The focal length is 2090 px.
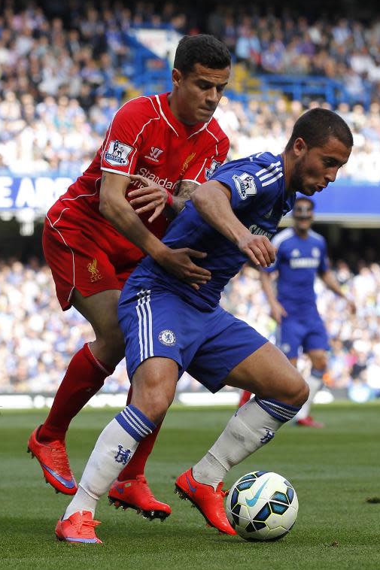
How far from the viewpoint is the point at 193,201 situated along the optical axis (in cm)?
956

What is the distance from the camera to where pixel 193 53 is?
10507 mm

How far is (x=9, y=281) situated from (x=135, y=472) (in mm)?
30691

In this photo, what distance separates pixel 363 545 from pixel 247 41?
43435 millimetres

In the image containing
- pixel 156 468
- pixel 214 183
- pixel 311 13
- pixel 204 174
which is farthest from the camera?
pixel 311 13

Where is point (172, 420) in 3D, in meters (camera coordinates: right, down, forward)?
(-0.25, 1.94, 29.95)

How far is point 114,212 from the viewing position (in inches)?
407

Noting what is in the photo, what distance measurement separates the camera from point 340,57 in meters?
52.4

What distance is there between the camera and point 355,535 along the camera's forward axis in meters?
9.97

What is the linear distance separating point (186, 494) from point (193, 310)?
1100 mm

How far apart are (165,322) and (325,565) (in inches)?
79.6

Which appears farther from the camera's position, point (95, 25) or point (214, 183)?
point (95, 25)

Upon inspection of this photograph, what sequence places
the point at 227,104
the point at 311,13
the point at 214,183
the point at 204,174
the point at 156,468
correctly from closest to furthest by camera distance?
the point at 214,183 < the point at 204,174 < the point at 156,468 < the point at 227,104 < the point at 311,13

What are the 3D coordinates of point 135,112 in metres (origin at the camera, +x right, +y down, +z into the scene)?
(-0.29, -0.90, 10.91)

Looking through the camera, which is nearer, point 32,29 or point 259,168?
point 259,168

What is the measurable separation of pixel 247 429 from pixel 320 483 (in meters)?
4.67

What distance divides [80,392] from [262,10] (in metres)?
46.5

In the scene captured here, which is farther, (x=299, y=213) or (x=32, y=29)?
(x=32, y=29)

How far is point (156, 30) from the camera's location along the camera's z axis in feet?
169

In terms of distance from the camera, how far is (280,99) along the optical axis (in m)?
48.6

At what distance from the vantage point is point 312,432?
25282 mm

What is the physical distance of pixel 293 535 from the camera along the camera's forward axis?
1025cm

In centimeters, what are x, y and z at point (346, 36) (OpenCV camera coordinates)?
(405, -644, 5418)
